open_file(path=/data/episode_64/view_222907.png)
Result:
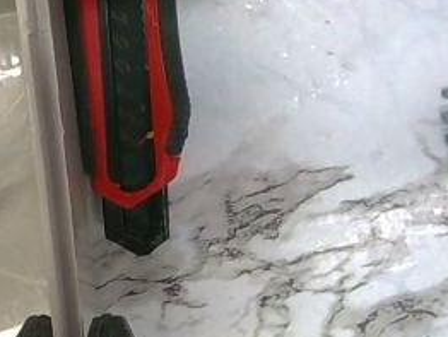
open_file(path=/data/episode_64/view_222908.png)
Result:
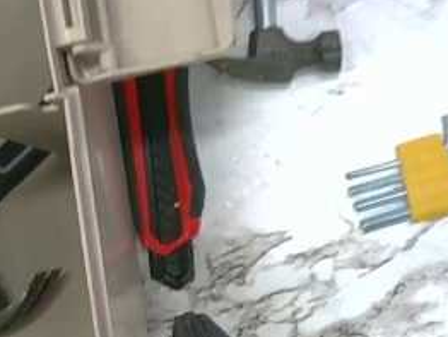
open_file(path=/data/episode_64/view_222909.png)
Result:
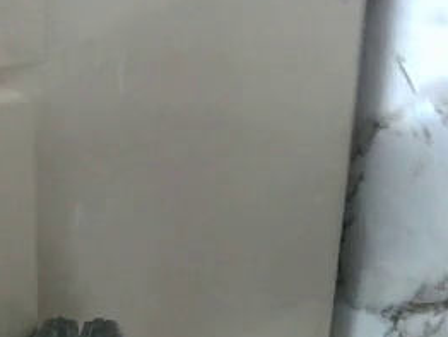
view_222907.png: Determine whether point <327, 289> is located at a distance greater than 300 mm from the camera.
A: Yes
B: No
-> B
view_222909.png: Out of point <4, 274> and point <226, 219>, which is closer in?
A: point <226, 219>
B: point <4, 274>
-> B
